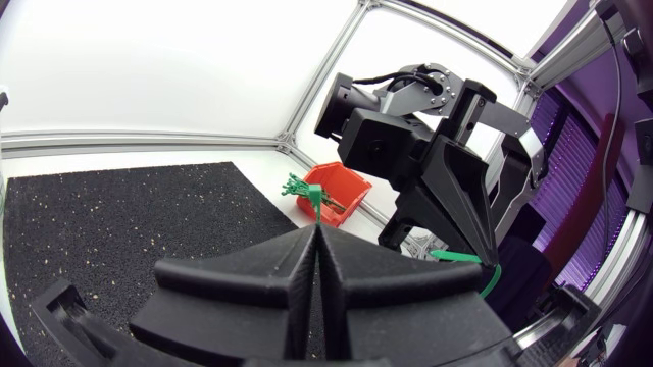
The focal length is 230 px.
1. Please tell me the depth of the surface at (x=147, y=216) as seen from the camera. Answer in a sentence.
Seen from the camera, the surface at (x=147, y=216) lies at a depth of 303 millimeters.
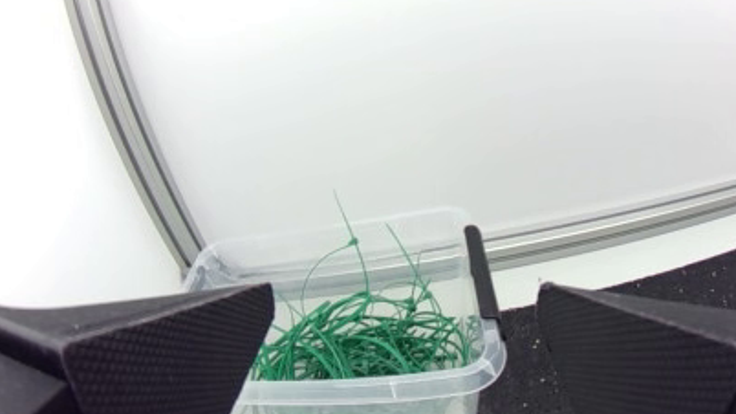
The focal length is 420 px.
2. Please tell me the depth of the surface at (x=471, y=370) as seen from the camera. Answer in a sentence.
Seen from the camera, the surface at (x=471, y=370) lies at a depth of 236 millimeters.
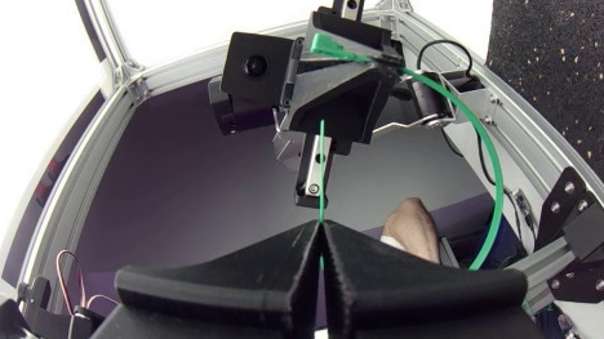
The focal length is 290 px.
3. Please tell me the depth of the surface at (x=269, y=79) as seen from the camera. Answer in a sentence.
Seen from the camera, the surface at (x=269, y=79) lies at a depth of 186 millimeters.
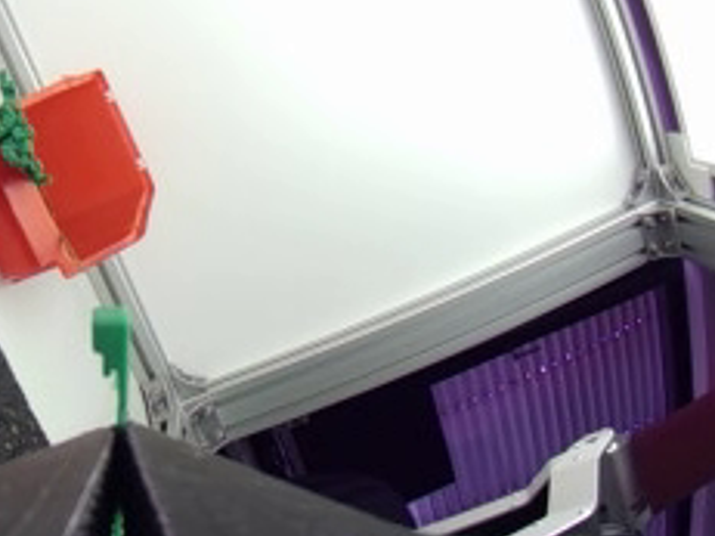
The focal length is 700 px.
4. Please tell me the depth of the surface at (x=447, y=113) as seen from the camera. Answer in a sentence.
Seen from the camera, the surface at (x=447, y=113) lies at a depth of 876 millimeters.
